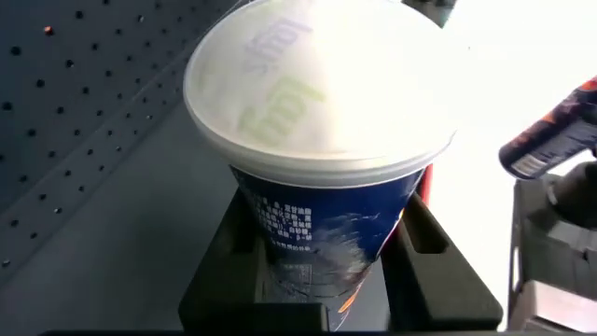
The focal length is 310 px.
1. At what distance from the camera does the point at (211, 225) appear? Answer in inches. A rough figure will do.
11in
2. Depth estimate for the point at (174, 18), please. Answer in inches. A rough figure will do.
13in
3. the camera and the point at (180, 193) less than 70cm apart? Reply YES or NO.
YES
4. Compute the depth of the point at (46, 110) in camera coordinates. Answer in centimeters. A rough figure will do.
23cm
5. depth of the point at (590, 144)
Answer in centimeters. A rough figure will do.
36cm
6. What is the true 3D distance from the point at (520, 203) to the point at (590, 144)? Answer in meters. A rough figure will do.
0.17m
